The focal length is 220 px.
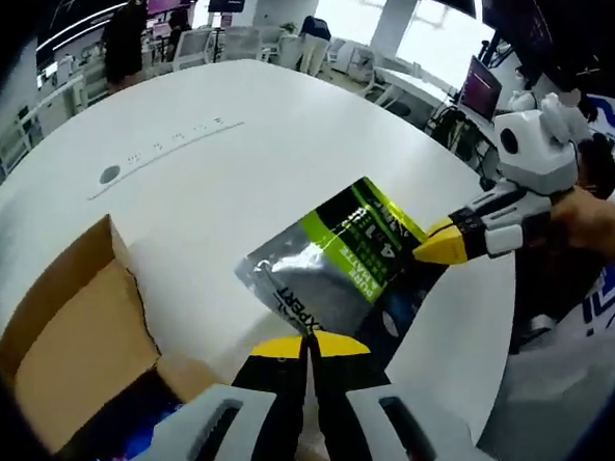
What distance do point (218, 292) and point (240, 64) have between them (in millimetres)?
877

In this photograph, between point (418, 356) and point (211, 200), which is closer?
point (418, 356)

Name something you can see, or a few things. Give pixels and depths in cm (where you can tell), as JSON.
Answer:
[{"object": "open cardboard box", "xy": [70, 342]}, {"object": "white table", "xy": [231, 144], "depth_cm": 29.8}, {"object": "silver-green pouch", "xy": [329, 267], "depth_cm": 14.0}, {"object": "broad white desk", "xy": [283, 124], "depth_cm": 36.4}]

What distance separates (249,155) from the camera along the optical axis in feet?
0.95

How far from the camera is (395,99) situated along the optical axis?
1.75m

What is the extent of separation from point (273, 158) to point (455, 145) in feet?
6.24

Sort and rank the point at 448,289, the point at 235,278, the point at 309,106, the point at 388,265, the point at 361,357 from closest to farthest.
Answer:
the point at 361,357 < the point at 388,265 < the point at 235,278 < the point at 448,289 < the point at 309,106

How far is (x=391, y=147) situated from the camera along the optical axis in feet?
1.30

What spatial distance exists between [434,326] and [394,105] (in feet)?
7.89

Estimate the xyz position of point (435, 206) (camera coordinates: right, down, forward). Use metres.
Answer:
(0.208, -0.041, 0.312)

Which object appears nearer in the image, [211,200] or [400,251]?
[400,251]

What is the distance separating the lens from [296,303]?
0.12m

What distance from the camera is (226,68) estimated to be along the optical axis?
0.60 m

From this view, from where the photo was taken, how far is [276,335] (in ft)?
0.53

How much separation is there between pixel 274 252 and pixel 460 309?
0.23m

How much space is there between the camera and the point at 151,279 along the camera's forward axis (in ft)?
0.53

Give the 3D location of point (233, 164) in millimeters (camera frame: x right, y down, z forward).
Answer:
(-99, -88, 272)

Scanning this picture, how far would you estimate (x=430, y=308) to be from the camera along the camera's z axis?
19.9cm
